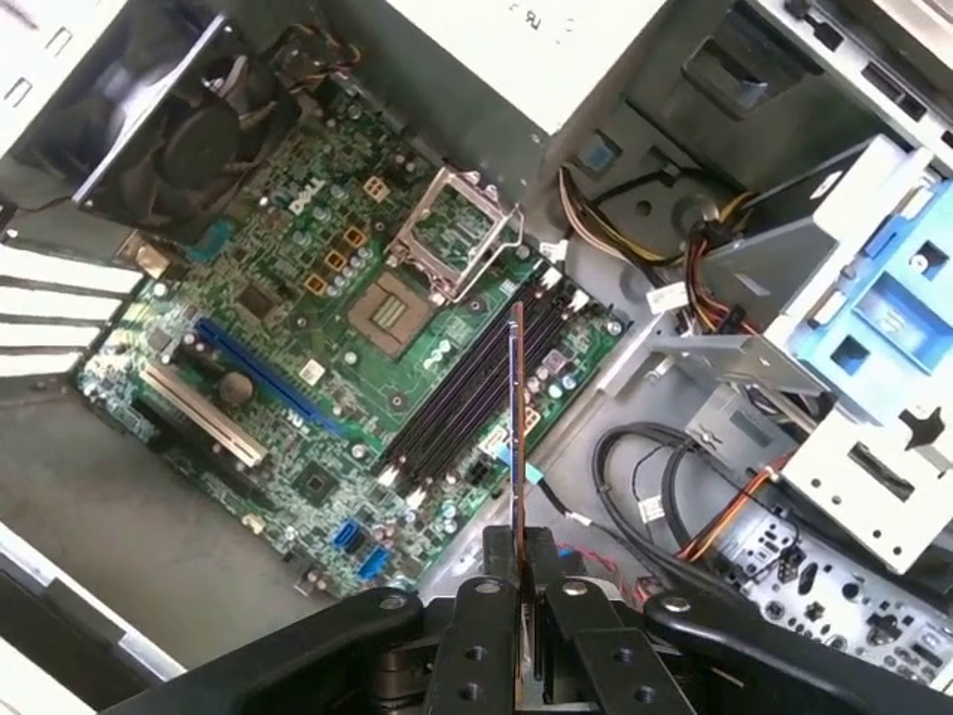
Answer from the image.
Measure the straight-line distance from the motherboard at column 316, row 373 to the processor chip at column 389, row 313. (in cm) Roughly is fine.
It's about 6 centimeters.
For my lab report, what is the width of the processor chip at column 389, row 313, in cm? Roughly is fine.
4 centimeters
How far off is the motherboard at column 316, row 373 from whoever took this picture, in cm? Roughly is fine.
I'd estimate 36 centimeters.
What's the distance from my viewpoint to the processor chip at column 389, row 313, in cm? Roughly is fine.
It's about 36 centimeters away.
